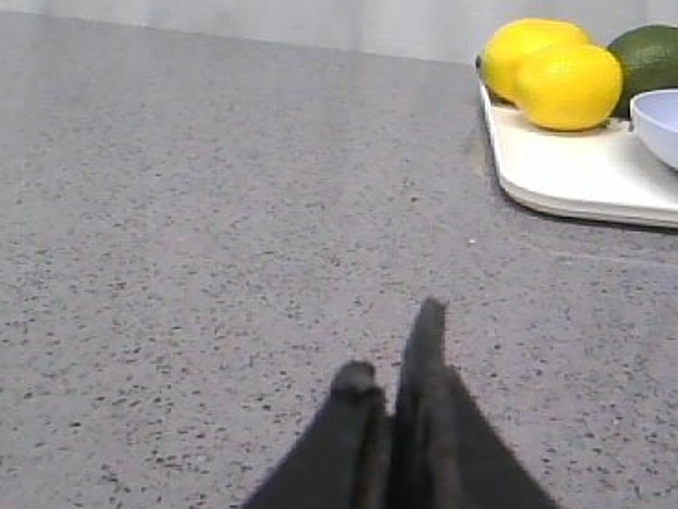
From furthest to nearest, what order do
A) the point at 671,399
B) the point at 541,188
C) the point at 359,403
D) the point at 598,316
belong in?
the point at 541,188 > the point at 598,316 > the point at 671,399 > the point at 359,403

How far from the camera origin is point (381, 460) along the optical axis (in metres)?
0.104

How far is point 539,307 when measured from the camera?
1.158 feet

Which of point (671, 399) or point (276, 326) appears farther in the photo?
point (276, 326)

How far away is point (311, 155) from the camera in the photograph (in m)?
0.507

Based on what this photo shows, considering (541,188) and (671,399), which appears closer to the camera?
(671,399)

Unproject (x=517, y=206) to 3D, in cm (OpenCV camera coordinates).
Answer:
(9.2, -2.5, 45.7)

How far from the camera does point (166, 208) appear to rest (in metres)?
0.422

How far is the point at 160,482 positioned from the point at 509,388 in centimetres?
11.7

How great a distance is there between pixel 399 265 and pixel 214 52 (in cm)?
40.5

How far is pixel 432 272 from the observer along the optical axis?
37.7 cm

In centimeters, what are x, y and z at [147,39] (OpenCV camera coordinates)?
(-15.5, -17.6, 74.7)

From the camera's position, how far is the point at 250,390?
289 mm

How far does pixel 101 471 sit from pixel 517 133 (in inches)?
15.59

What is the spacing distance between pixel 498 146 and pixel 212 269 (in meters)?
0.208

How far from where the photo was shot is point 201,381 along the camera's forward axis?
29.2 cm

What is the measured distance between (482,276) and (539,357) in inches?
2.57

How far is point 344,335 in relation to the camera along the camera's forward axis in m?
0.324

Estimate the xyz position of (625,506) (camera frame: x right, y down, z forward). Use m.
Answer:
(0.080, 0.070, 0.248)

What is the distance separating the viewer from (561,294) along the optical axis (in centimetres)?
36.5

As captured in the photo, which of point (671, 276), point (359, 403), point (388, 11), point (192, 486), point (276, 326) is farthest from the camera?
point (388, 11)

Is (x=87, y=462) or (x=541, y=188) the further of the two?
(x=541, y=188)

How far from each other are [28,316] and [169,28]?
507mm
